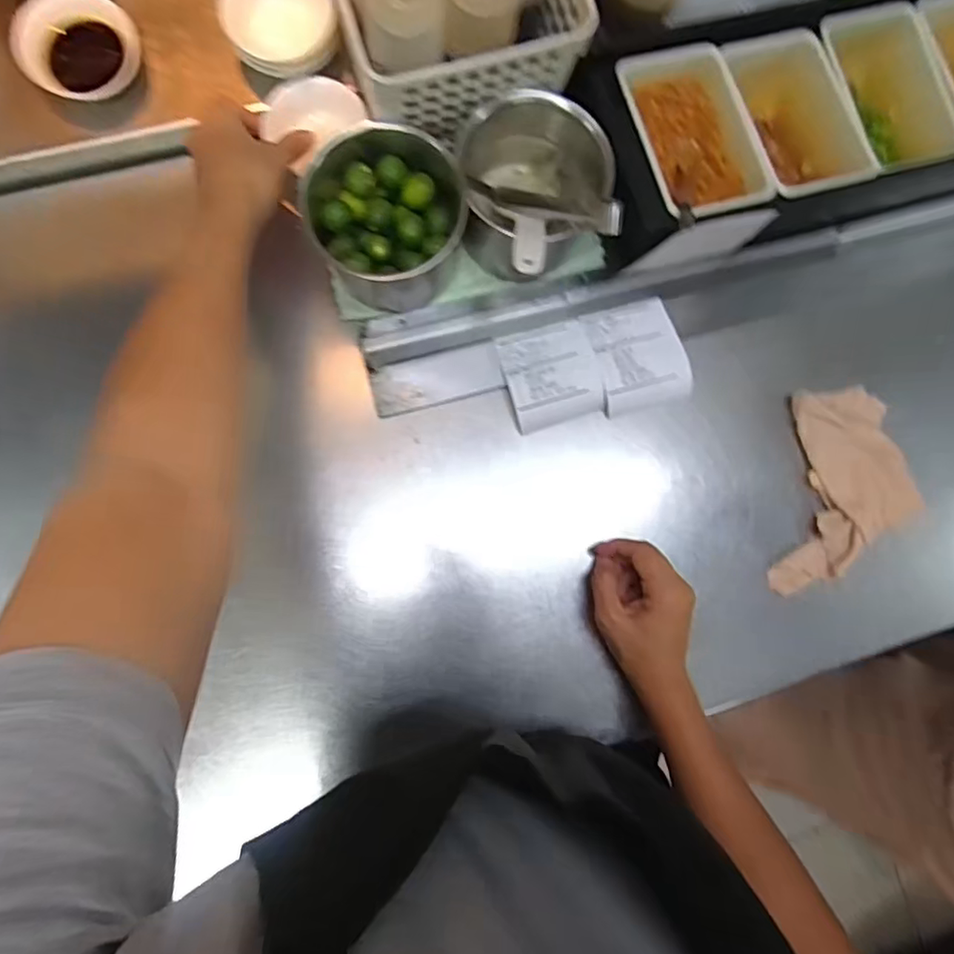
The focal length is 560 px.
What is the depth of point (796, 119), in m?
0.44
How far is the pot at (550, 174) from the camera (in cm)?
43.1
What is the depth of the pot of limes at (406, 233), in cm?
44.6
